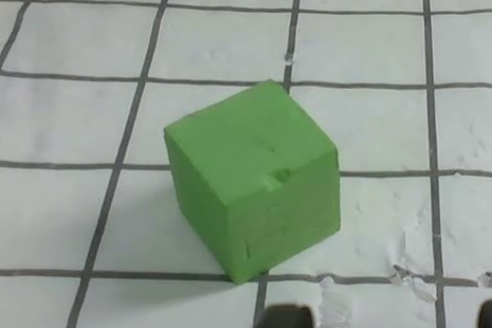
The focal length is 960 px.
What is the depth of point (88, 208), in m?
0.266
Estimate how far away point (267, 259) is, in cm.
24.7
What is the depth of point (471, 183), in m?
0.272
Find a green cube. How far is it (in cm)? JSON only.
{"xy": [254, 180], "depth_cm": 22.8}
